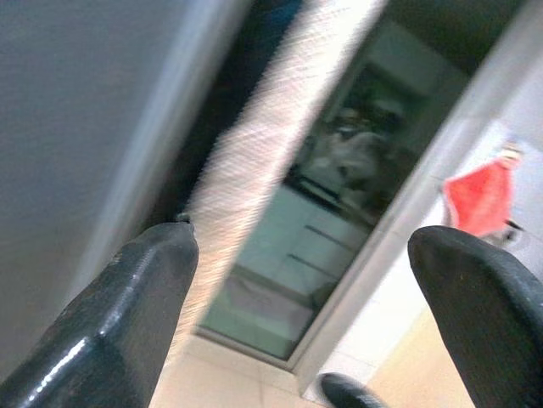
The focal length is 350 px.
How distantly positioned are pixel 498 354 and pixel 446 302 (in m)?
0.019

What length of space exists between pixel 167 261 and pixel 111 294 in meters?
0.018

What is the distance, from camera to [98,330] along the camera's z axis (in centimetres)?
5.6

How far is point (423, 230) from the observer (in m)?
0.098

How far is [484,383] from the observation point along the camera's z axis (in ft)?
0.227

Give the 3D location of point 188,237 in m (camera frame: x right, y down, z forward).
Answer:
(-0.024, 0.008, 0.094)

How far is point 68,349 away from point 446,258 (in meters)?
0.080

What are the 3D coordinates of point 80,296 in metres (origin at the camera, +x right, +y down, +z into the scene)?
(-0.036, 0.016, 0.064)

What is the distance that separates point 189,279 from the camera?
9.7cm

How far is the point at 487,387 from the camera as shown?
0.224 ft

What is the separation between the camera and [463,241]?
82 mm

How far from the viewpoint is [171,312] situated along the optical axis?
83 mm

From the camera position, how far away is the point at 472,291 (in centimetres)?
7.2

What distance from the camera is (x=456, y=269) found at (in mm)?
79

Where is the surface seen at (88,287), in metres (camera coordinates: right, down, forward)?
(-0.035, 0.015, 0.065)

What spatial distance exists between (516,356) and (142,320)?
0.067 metres
